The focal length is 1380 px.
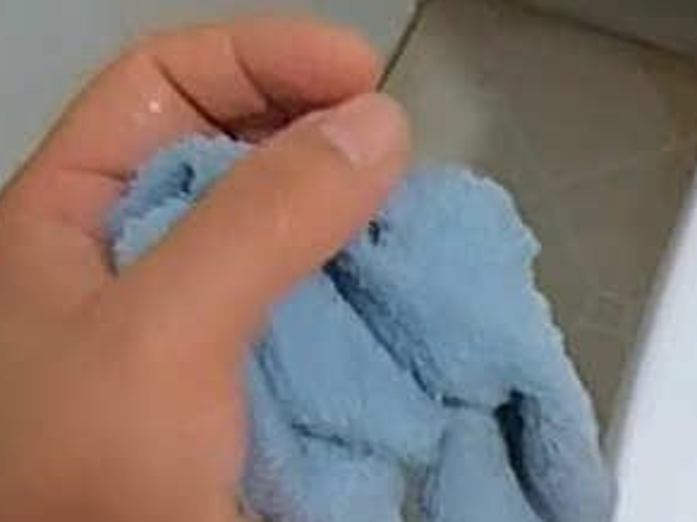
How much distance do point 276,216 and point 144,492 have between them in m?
0.048

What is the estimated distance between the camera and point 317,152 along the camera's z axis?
230mm

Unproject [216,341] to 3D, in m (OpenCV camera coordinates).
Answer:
(-0.020, 0.013, 0.220)

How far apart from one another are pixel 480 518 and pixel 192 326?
8.8 cm

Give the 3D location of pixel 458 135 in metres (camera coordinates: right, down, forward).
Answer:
(0.076, -0.086, 0.949)

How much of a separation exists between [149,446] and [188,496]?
11mm

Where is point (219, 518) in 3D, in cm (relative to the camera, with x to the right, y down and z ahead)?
(-2.1, 4.2, 22.7)

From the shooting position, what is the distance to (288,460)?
24.2cm

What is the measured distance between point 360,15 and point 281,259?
0.740 metres

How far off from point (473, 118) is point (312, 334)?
745mm

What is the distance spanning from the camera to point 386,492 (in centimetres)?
25.7

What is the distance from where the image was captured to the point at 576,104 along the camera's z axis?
1022 millimetres

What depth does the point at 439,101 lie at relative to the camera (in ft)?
3.197

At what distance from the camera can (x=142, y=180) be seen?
24.3cm

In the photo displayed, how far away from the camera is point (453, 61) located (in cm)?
101.8

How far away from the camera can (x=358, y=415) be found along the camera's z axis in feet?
0.801

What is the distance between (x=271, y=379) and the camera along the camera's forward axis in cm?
23.9
